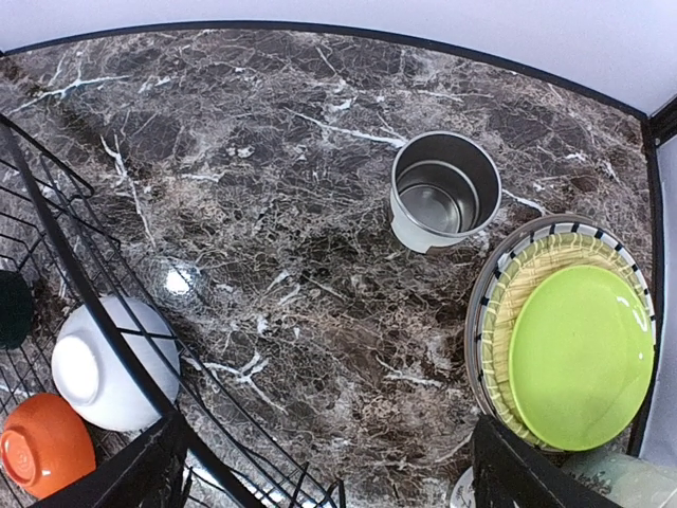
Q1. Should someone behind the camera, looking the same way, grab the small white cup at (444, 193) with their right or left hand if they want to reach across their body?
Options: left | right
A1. left

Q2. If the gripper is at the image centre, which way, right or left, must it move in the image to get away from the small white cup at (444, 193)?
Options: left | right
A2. left

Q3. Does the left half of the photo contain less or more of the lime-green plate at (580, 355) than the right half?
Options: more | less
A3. less

